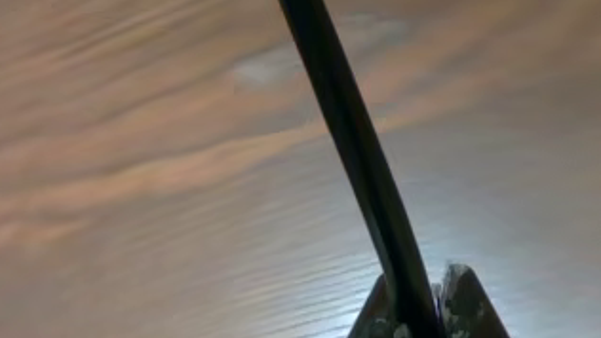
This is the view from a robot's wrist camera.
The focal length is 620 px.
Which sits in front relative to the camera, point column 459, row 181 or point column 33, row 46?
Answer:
point column 459, row 181
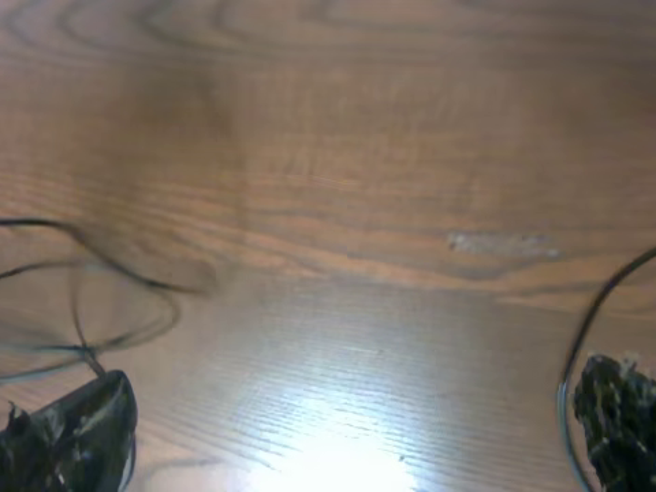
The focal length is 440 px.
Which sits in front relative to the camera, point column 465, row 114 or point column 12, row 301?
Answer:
point column 465, row 114
